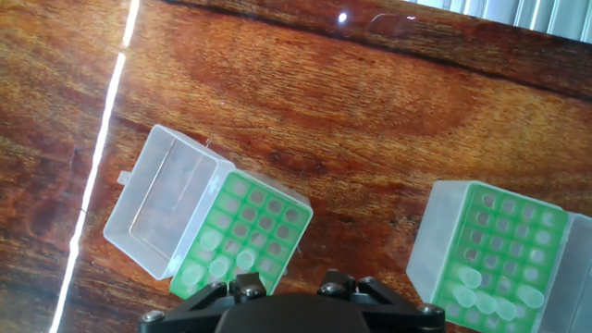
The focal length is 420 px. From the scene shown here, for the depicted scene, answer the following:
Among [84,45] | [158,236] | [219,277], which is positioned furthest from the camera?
[84,45]

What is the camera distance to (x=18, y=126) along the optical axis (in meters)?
0.523

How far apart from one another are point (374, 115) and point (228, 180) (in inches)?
8.40

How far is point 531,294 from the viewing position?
35.3cm

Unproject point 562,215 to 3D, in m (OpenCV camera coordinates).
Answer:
(0.227, 0.046, 0.360)

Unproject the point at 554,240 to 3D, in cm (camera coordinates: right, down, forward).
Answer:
(21.9, 6.6, 36.0)

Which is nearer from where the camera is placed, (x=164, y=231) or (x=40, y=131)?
(x=164, y=231)

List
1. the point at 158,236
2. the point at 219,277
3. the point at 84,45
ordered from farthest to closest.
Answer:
the point at 84,45 > the point at 158,236 > the point at 219,277

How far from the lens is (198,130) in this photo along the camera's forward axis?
1.679 ft

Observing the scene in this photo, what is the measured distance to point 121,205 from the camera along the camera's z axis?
427 mm

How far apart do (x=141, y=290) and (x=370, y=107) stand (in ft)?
1.175

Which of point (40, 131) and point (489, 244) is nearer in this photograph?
point (489, 244)

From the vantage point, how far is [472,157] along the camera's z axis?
0.495 meters

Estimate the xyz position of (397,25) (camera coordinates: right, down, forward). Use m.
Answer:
(0.118, -0.164, 0.500)

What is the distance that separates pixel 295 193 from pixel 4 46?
1.346 feet

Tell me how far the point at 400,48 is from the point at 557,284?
309 mm

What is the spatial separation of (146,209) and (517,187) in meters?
0.431

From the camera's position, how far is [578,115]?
489mm

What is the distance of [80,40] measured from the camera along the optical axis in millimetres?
519

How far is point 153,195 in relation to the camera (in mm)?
479

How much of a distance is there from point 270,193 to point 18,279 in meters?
0.377

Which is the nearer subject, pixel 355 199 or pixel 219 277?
pixel 219 277

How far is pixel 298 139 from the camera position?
1.660 feet
